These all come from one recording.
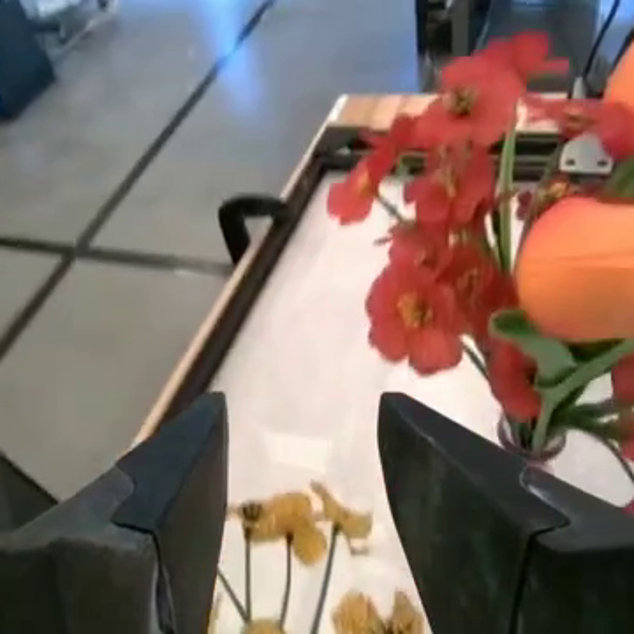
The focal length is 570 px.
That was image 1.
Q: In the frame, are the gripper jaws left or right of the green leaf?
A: left
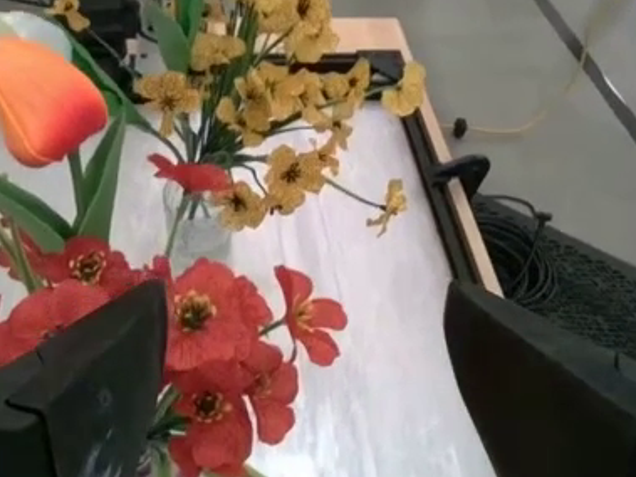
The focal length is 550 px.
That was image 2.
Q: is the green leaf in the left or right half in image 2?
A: left
